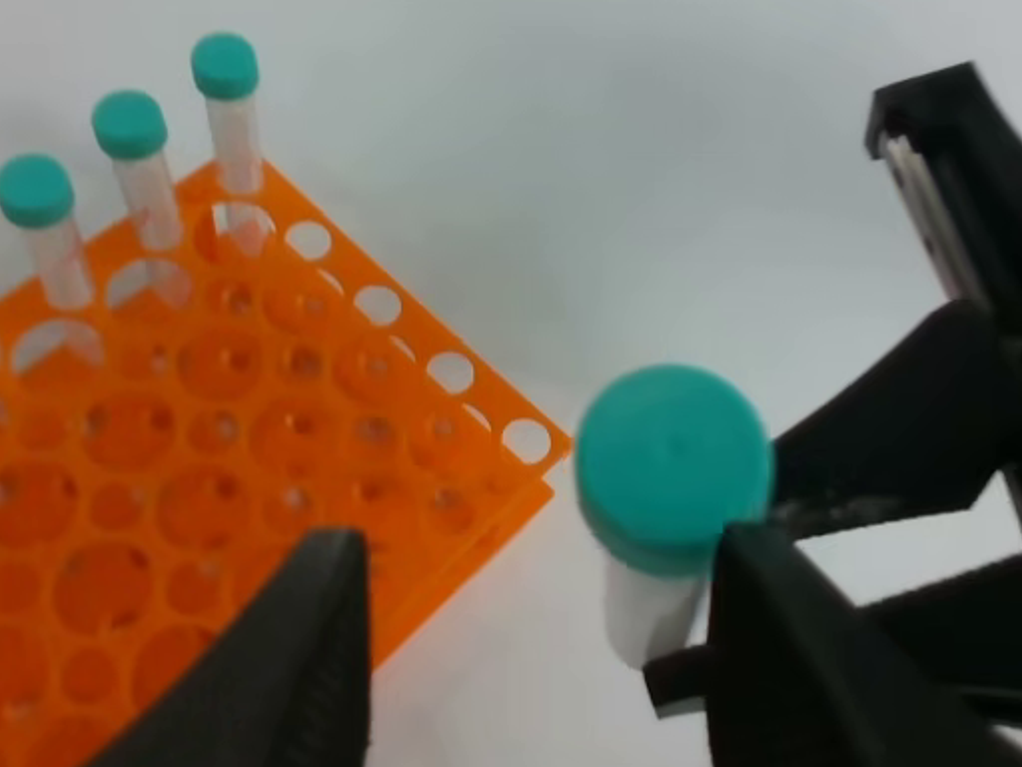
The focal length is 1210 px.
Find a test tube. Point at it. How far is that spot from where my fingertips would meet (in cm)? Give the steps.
Where the fingertips would meet: pixel (542, 610), depth ≈ 12.4 cm
Test tube: pixel (673, 454), depth ≈ 12.2 cm
Forward = object depth - fingertip depth = 12.2 - 12.4 = -0.2 cm
Right of the fingertips ≈ 1.3 cm
Down from the fingertips ≈ -1.6 cm
Distance = sqrt(forward^2 + right^2 + down^2) = sqrt((-0.2)^2 + 1.3^2 + (-1.6)^2) = 2.1 cm
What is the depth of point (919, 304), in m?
0.497
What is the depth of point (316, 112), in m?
0.515
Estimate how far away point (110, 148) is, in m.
0.351
